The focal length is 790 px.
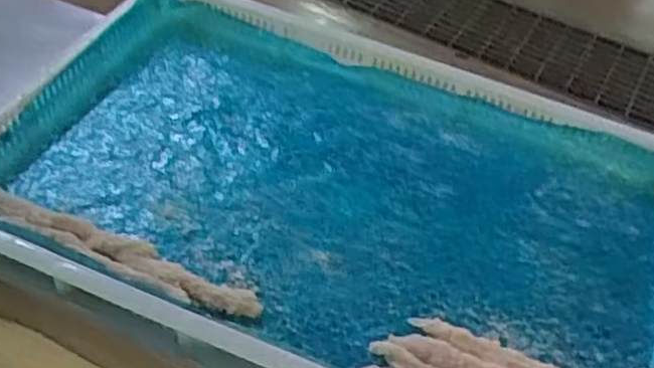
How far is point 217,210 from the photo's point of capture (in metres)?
0.648

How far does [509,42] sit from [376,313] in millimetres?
2066

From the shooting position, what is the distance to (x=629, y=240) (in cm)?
68.1

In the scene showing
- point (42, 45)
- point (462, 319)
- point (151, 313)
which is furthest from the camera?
point (42, 45)

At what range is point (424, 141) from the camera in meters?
0.739

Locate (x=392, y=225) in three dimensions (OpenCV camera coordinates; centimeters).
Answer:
(5.5, 3.5, 65.5)

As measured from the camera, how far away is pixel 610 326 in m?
0.609

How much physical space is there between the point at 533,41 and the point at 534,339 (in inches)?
77.82

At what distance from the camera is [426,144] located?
0.737 m

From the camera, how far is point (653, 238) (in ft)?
2.239

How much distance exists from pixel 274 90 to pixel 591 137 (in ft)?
1.002

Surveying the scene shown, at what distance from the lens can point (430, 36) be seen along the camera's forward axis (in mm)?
2526

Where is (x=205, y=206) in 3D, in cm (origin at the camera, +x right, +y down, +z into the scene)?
(-10.0, 1.9, 65.0)

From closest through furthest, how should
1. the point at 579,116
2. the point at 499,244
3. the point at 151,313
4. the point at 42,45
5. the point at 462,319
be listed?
1. the point at 151,313
2. the point at 462,319
3. the point at 499,244
4. the point at 579,116
5. the point at 42,45

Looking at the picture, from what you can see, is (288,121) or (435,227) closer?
(435,227)

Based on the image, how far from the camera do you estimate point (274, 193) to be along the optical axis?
2.179 feet

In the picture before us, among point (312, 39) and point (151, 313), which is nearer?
point (151, 313)

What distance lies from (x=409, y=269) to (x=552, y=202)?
16.6 centimetres

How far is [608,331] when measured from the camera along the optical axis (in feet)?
1.989

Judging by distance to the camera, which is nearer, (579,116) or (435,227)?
(435,227)

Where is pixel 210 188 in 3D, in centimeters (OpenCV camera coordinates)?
(-9.8, 0.4, 66.3)

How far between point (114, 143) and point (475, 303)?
34.0 centimetres

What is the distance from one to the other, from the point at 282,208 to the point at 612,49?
200.9 centimetres
